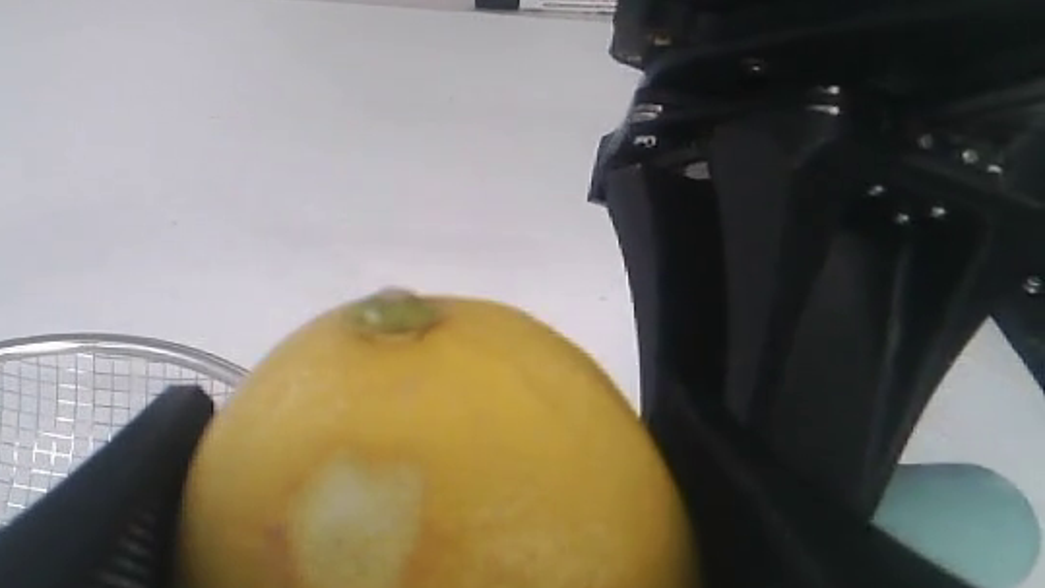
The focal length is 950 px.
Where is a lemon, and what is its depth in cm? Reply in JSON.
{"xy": [437, 522], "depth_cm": 8.0}
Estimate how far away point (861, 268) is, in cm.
14.7
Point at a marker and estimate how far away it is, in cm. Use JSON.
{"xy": [543, 2], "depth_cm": 75.2}
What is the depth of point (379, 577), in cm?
7.8
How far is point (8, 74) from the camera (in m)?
0.615
